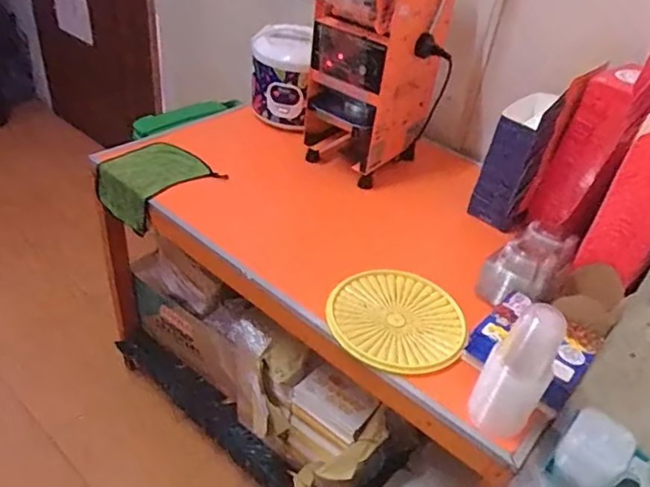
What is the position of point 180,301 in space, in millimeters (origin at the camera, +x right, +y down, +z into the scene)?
(-421, 171, 1605)

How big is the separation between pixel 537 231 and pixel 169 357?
1180mm

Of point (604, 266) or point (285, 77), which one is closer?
point (604, 266)

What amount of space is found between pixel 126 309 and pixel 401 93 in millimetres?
1194

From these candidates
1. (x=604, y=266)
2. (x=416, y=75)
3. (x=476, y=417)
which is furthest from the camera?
(x=416, y=75)

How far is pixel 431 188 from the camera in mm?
1441

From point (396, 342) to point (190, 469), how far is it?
96.0cm

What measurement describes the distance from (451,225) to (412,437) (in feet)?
1.727

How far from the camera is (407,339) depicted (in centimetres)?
101.3

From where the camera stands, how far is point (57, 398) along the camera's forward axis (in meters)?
1.896

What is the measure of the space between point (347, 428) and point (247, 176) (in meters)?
0.670

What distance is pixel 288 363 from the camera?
130.9 cm

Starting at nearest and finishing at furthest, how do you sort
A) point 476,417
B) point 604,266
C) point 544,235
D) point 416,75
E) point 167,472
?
point 476,417 < point 604,266 < point 544,235 < point 416,75 < point 167,472

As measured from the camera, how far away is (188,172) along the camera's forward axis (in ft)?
4.580

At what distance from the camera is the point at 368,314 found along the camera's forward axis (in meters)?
1.050

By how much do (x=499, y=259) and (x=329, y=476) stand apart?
23.84 inches

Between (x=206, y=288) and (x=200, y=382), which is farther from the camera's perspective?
(x=200, y=382)

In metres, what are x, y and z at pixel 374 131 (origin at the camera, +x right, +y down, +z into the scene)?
(0.119, -0.270, 1.320)

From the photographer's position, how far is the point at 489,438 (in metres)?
0.887

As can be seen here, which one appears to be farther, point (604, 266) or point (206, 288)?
point (206, 288)

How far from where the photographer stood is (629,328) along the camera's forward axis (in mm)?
741

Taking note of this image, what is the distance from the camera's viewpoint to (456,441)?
876 millimetres

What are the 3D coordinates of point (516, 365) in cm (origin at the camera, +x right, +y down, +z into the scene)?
(28.2, 18.1, 81.1)
